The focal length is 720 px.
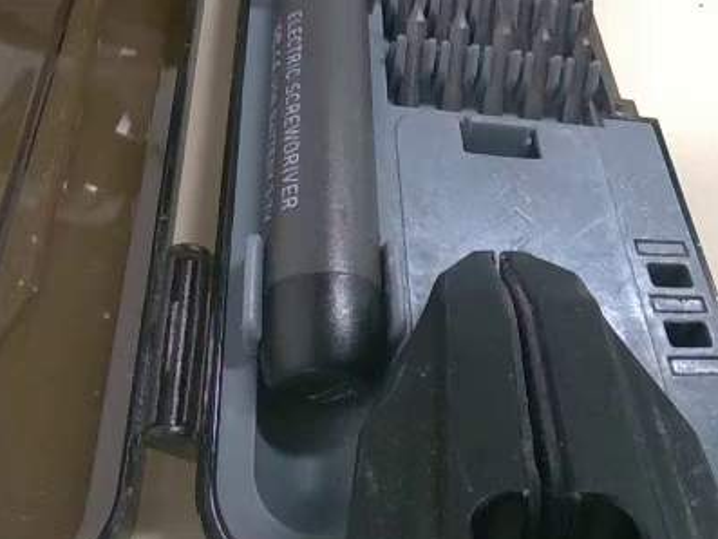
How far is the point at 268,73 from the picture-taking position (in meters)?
0.12

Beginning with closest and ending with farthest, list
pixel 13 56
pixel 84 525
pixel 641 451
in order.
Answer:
pixel 641 451, pixel 84 525, pixel 13 56

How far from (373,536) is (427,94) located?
8.9 cm

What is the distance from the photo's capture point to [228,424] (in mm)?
91

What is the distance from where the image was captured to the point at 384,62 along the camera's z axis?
0.13 m

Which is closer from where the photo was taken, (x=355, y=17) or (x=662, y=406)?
(x=662, y=406)

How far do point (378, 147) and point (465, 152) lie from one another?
0.049ft

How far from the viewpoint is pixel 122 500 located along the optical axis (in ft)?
0.31

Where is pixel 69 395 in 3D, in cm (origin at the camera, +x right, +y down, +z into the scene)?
(-3.8, 1.7, 10.1)

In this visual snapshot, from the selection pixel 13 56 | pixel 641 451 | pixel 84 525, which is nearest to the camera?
pixel 641 451

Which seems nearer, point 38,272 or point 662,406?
point 662,406

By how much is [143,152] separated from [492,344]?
0.250 feet

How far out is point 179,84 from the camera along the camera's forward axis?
0.427 ft

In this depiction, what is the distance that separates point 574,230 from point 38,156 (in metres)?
0.09

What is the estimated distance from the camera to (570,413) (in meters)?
0.06

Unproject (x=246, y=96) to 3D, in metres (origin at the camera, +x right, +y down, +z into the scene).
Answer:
(-0.018, -0.028, 0.117)

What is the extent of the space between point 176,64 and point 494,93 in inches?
2.34

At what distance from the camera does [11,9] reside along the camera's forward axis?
0.13 metres

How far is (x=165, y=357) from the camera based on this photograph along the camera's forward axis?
0.10m

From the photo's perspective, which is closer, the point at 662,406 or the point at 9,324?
the point at 662,406

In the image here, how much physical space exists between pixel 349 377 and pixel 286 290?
0.01 metres

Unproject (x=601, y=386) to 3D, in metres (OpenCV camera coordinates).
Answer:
(0.022, 0.011, 0.065)

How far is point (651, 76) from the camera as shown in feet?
0.54
